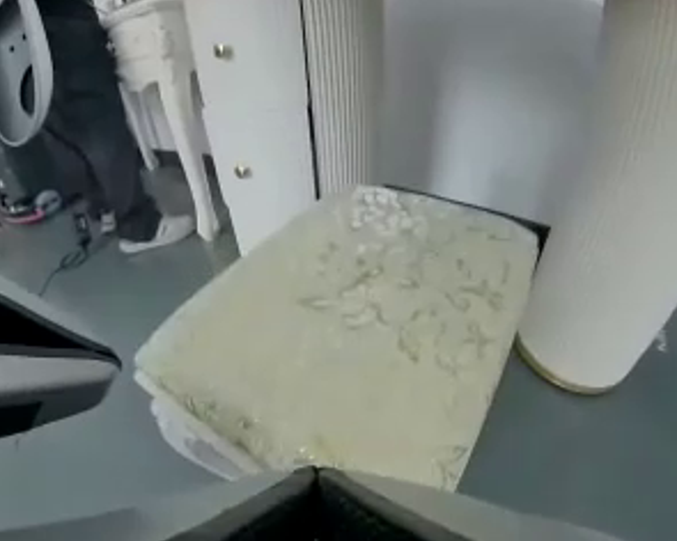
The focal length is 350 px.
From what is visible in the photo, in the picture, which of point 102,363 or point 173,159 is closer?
point 102,363

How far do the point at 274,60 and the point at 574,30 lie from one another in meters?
0.700

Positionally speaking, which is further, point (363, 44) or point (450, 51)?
point (450, 51)

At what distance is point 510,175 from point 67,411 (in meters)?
1.070

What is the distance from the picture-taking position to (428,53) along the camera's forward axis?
86.0cm

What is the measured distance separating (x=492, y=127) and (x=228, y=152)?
69.4 centimetres

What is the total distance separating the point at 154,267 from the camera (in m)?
1.047

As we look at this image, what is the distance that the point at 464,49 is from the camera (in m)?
0.809

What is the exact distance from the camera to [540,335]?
620 millimetres

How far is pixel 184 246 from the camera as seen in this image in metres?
1.120

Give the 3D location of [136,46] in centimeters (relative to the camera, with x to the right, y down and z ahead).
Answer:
(-57.6, -66.6, 84.0)

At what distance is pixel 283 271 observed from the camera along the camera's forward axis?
281 millimetres

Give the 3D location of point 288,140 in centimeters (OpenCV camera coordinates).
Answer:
(-9.0, -23.8, 61.5)

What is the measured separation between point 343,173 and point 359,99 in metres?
0.139

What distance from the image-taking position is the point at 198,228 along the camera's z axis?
113.2cm

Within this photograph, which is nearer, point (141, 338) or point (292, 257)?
point (292, 257)

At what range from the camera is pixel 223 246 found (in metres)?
1.095

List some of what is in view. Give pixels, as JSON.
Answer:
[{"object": "stool", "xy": [354, 322]}]
